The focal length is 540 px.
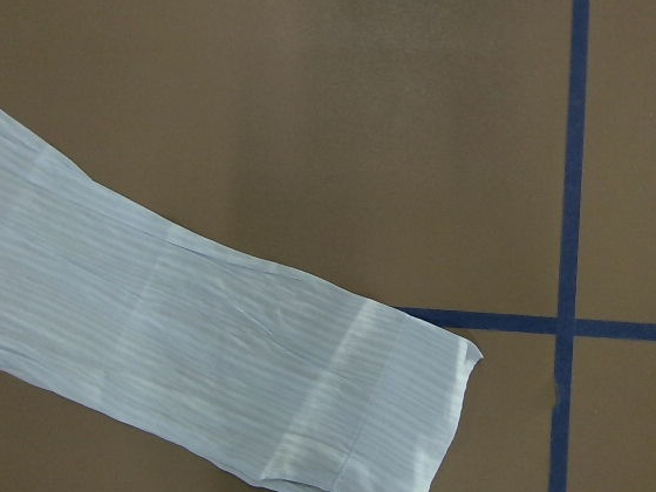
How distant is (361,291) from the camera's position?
1.059 ft

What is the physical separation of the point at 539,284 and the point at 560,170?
2.68 inches

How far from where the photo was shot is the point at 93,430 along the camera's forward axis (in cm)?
33.2

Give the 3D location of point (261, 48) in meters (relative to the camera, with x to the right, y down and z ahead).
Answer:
(-0.041, -0.123, 0.339)

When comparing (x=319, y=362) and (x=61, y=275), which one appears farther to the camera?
(x=61, y=275)

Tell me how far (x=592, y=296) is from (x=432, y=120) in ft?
0.456

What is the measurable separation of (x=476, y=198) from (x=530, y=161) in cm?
3.8

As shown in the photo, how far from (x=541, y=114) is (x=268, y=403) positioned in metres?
0.236

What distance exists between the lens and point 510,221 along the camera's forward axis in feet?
1.038

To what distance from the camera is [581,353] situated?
307mm

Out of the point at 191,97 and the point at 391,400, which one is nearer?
the point at 391,400

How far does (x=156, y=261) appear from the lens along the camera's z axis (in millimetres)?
334

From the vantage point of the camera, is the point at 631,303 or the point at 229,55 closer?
the point at 631,303

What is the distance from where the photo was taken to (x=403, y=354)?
0.314m

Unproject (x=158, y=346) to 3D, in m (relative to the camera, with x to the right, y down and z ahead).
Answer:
(-0.103, 0.061, 0.330)

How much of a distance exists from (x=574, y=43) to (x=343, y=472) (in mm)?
287

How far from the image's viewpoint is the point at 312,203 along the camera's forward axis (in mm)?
329

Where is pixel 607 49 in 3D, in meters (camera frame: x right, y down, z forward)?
(0.165, -0.116, 0.318)

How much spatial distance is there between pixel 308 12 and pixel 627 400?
29.7 cm

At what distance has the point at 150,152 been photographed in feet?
1.119

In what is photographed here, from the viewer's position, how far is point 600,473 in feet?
0.988
